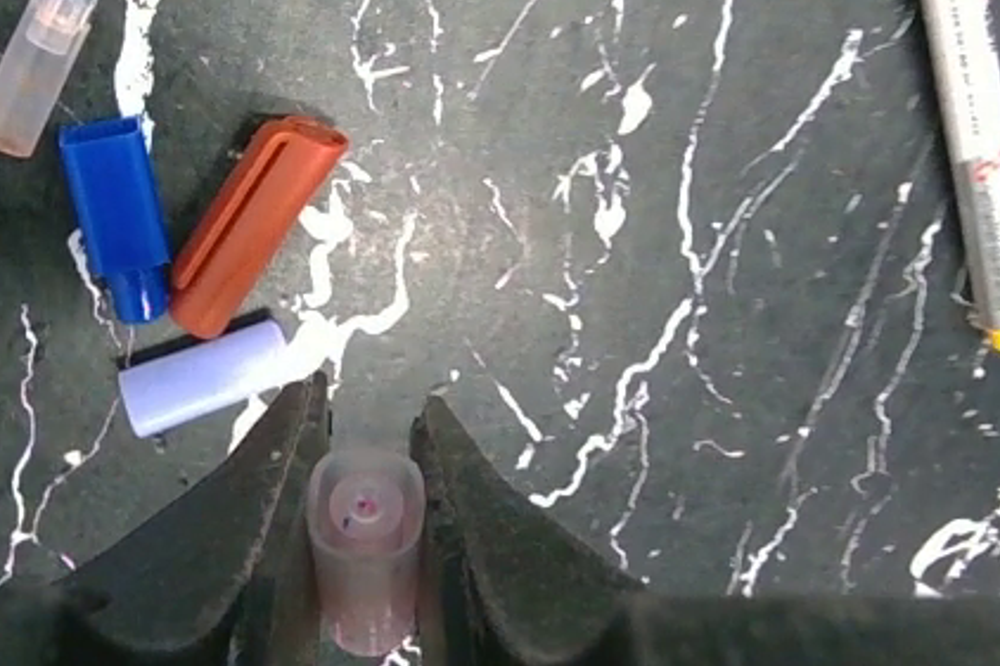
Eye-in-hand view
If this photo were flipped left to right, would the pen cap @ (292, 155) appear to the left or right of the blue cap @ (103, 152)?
left
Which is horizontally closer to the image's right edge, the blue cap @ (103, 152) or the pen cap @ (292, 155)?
the pen cap
